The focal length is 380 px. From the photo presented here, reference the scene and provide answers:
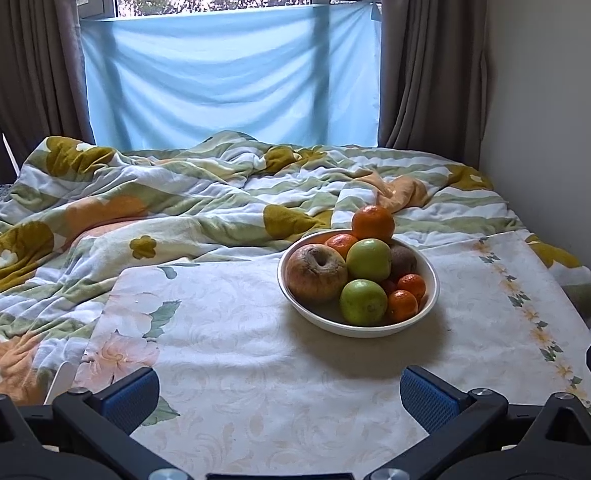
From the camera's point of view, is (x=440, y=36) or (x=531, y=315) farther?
(x=440, y=36)

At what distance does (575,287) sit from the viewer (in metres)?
0.605

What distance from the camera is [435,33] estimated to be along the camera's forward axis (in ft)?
4.086

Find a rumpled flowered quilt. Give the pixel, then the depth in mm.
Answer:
[128, 224], 855 mm

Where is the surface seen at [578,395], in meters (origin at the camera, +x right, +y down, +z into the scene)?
(0.322, 0.161, 0.305)

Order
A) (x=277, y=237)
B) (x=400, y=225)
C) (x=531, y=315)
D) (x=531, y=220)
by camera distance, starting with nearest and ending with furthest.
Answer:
1. (x=531, y=315)
2. (x=277, y=237)
3. (x=400, y=225)
4. (x=531, y=220)

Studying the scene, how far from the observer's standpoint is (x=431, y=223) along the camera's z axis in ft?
3.168

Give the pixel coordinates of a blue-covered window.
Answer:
(228, 78)

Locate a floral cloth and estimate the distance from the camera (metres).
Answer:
(254, 375), 0.353 metres

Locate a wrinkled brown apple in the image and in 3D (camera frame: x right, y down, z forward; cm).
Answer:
[315,274], at (2.1, 3.6, 39.6)

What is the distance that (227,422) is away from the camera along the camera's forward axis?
306 millimetres

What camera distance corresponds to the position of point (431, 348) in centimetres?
38.0

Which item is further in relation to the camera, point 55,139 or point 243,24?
point 243,24

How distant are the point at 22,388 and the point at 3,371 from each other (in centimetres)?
6.6

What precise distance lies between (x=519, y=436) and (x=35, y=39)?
169.1 cm

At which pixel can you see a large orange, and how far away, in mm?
[373, 223], 468 mm

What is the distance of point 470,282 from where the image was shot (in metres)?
0.476

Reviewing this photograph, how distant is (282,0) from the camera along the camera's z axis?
1.350m

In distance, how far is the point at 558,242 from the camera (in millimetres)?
963

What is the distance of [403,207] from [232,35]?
3.284 ft

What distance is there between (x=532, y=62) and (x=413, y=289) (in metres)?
1.090

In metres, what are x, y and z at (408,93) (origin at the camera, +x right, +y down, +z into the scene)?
(0.451, -0.596, 1.383)

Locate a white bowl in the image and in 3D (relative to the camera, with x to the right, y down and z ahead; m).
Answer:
(428,303), at (0.149, 0.068, 0.400)
